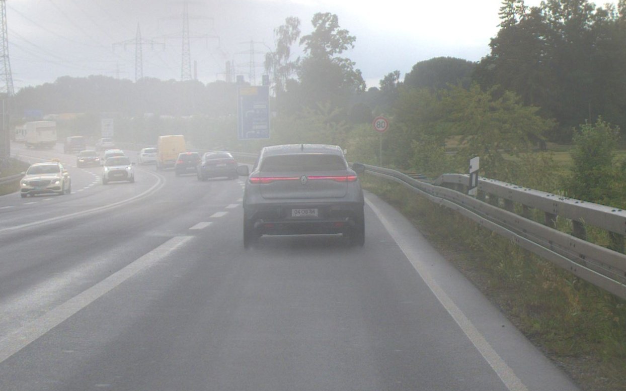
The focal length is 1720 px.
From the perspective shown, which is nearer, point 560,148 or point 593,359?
point 593,359

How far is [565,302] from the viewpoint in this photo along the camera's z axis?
1582 cm

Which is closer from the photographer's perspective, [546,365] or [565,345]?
[546,365]

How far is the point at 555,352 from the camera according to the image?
12418 mm

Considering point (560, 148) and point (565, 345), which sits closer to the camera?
point (565, 345)

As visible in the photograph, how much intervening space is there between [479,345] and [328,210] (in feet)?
36.3

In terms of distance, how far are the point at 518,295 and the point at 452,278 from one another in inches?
64.1

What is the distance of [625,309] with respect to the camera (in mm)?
13277

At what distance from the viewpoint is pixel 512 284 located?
17847 mm

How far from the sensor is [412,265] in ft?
67.5

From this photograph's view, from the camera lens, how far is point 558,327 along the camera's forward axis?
14.0 metres

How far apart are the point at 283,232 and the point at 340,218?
0.82 meters

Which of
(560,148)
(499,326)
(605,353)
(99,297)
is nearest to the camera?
(605,353)

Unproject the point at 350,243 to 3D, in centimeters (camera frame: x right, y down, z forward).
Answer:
(52, 66, 2357)

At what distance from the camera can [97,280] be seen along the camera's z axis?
1916cm

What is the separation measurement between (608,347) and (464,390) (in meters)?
2.63

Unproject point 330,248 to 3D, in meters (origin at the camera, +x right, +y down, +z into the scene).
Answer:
(0.24, 0.74, 24.36)

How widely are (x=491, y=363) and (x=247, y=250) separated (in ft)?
41.1

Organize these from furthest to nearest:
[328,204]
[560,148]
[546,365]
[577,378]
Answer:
[560,148] > [328,204] > [546,365] > [577,378]

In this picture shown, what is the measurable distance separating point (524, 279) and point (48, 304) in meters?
4.99

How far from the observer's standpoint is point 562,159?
239 feet

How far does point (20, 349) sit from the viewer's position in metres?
12.7

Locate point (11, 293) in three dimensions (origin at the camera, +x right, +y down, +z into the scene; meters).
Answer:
(-3.08, 0.99, 17.61)
